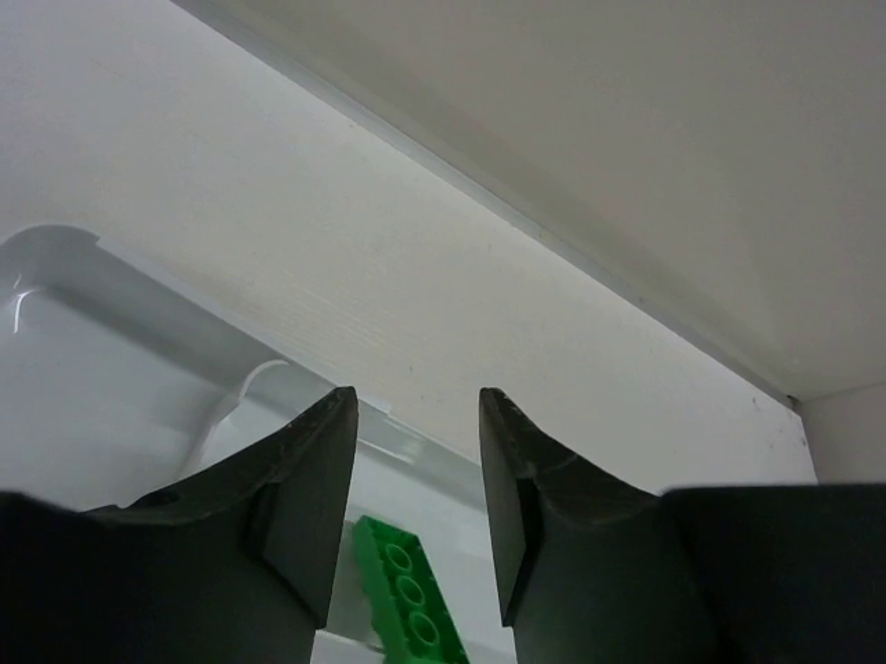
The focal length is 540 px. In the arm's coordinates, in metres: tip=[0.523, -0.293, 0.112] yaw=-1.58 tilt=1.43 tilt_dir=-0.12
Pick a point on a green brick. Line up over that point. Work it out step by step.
Green brick: at (413, 623)
Going straight down, the gripper lands at: (281, 474)
Gap right in the picture ≈ 0.040 m
Gap up in the picture ≈ -0.054 m
Picture right, in the arm's axes = (cos(yaw), sin(yaw)) = (cos(-1.58), sin(-1.58)) = (-0.009, -1.000)
Picture up, in the arm's axes = (-sin(yaw), cos(yaw)) = (1.000, -0.009)
Move = gap right × picture right + gap up × picture up = 0.040 × (-0.009, -1.000) + (-0.054) × (1.000, -0.009) = (-0.054, -0.040) m
Goal = tip + move = (0.523, -0.293) + (-0.054, -0.040) = (0.469, -0.333) m
Distance to move = √((-0.054)² + (-0.040)²) = 0.067 m
Lined up already (within 0.02 m)? 0.067 ≥ 0.02, so no
